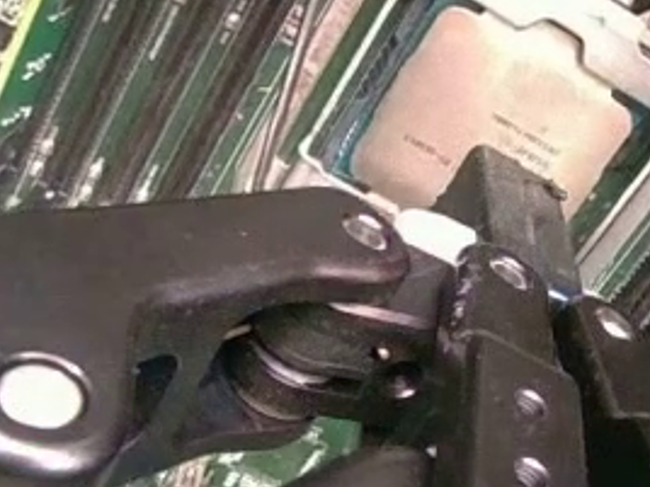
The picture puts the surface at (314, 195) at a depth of 0.115 m.
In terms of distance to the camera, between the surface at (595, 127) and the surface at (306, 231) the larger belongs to the surface at (595, 127).
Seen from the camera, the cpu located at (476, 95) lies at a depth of 0.179 m.
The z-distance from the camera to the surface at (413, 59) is 0.178 m.
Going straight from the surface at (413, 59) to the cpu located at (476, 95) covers 0.014 m.
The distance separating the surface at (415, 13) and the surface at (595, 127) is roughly 0.040 m.
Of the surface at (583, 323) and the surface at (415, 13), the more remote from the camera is the surface at (415, 13).
